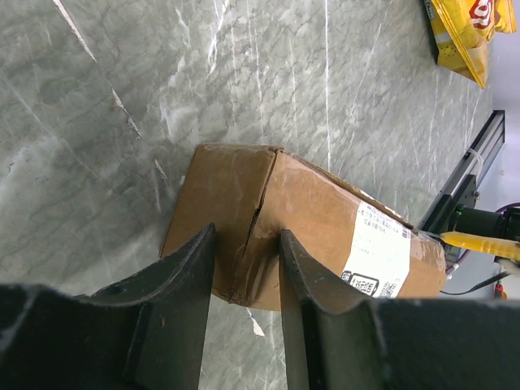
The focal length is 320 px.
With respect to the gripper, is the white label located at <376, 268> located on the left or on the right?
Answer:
right
